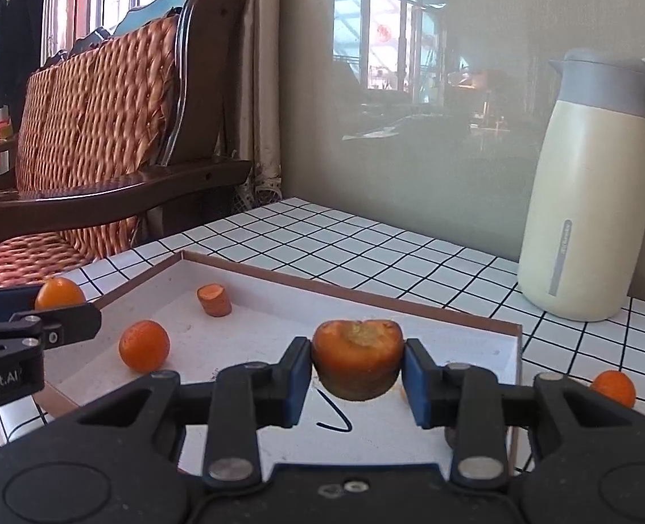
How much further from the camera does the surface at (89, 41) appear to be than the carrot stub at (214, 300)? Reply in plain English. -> The surface at (89, 41) is 70.1 cm farther back.
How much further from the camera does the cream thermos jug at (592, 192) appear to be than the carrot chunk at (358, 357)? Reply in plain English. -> The cream thermos jug at (592, 192) is 20.6 cm farther back.
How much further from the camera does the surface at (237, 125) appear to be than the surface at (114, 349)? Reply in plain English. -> The surface at (237, 125) is 42.7 cm farther back.
